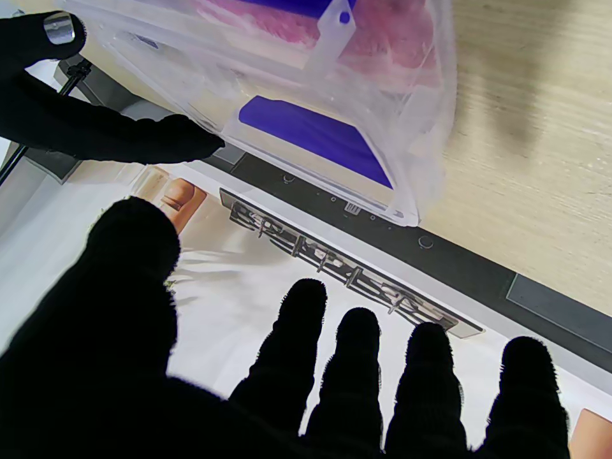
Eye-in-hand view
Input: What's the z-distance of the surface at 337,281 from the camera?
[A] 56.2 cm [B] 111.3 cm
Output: A
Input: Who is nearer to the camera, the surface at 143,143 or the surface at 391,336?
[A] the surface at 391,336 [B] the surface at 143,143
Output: B
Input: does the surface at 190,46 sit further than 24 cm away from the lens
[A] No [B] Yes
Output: A
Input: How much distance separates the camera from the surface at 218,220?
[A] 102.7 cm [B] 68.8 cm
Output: B
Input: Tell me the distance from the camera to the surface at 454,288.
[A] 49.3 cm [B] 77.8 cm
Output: A
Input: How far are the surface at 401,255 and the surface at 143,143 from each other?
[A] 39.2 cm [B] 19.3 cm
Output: A
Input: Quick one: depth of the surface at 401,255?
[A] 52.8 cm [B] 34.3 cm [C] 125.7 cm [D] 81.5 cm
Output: A
